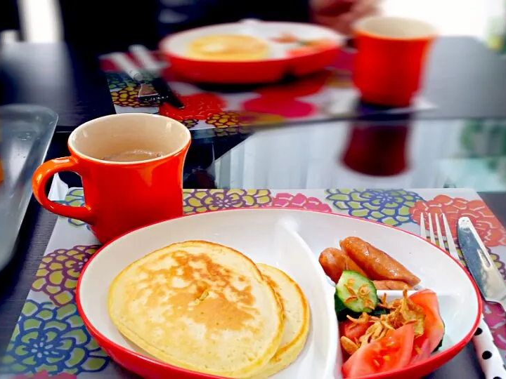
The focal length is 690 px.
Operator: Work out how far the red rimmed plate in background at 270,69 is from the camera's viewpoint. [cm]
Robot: 86.8 cm
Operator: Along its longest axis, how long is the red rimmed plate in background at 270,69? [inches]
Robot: 9.4 in
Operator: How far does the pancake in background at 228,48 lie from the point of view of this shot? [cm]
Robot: 93.9 cm
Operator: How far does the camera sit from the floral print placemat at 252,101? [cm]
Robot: 87.2 cm
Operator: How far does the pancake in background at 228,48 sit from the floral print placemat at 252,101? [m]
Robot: 0.108 m
